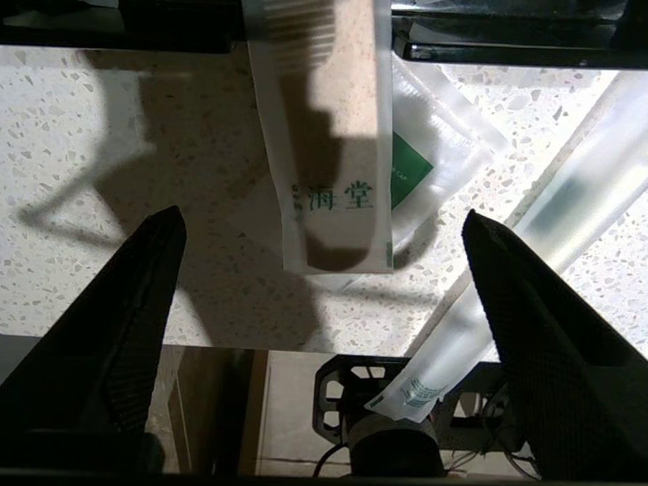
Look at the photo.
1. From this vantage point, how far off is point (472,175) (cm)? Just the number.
18.6
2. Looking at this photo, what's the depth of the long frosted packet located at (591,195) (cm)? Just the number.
18.8
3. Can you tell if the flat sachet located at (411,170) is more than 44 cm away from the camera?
No
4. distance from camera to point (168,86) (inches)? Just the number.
6.5
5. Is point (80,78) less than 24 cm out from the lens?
Yes
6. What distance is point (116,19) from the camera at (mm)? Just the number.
116
